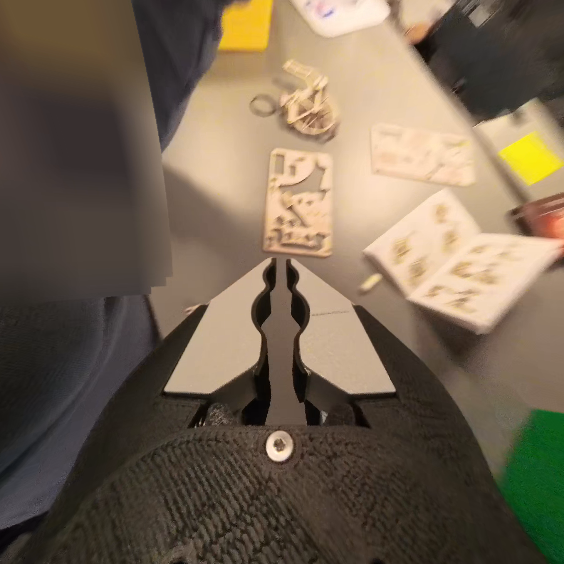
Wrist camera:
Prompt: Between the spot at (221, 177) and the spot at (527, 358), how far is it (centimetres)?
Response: Just about 49.2 cm.

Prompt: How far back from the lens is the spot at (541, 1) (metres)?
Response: About 1.776 m.

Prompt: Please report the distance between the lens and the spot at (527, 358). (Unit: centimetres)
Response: I'd say 32.1 cm.

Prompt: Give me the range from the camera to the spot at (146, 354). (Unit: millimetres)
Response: The depth is 275 mm.

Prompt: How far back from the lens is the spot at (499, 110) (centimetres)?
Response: About 44.7 cm from the camera.

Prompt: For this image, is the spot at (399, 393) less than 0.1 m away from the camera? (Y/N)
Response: Y

